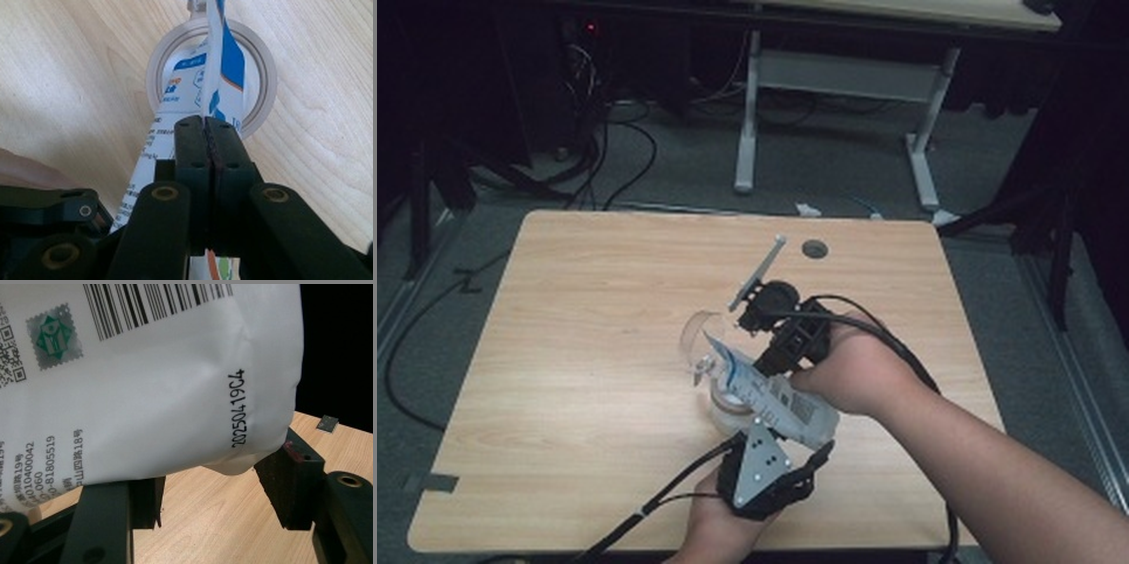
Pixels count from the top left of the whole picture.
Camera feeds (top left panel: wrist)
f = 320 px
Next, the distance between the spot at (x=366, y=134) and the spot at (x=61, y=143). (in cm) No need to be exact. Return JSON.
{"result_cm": 27}
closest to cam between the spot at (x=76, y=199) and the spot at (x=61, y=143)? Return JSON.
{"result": "spot at (x=76, y=199)"}
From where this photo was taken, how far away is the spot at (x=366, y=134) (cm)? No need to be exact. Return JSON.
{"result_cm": 29}
